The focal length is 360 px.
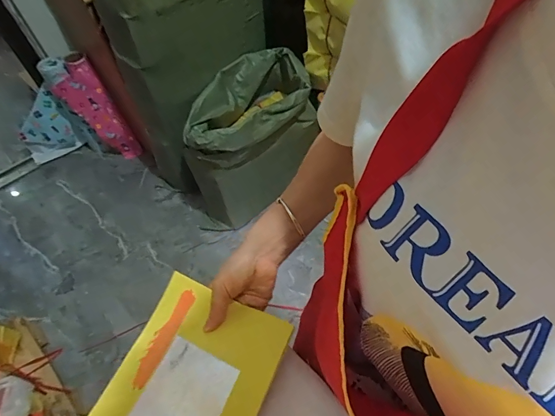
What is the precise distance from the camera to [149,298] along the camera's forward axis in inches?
57.28

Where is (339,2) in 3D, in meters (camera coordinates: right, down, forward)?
(0.195, -0.640, 1.111)

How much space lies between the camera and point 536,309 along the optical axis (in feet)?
0.466

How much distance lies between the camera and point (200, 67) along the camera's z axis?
1.447 m

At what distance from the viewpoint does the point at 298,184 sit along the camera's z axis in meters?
0.415

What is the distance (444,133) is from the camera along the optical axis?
0.565ft

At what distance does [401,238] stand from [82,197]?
1892mm

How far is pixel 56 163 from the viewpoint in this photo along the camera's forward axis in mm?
1947

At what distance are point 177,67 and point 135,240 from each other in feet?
2.463

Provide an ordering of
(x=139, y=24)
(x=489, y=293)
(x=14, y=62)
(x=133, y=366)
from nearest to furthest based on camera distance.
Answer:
(x=489, y=293)
(x=133, y=366)
(x=139, y=24)
(x=14, y=62)

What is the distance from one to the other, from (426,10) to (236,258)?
0.295 m

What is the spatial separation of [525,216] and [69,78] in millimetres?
1853

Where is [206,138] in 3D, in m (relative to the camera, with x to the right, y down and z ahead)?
(-0.229, -0.228, 1.193)

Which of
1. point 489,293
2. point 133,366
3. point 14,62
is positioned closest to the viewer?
point 489,293

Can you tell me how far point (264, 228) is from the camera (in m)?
0.402

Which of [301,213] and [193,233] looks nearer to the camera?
[301,213]

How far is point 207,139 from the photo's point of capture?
1.191m

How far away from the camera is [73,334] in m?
1.364

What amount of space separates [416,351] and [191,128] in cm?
115.5

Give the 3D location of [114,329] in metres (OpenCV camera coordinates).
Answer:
(-0.596, 0.449, 1.367)

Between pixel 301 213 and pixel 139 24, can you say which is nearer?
pixel 301 213

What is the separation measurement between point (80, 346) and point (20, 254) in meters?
0.580

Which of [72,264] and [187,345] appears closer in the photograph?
[187,345]
